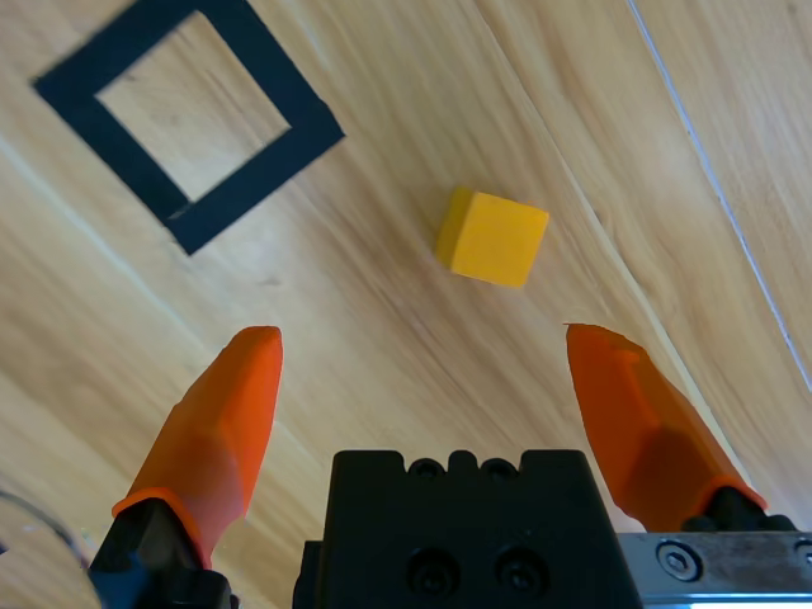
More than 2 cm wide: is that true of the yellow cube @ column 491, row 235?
yes
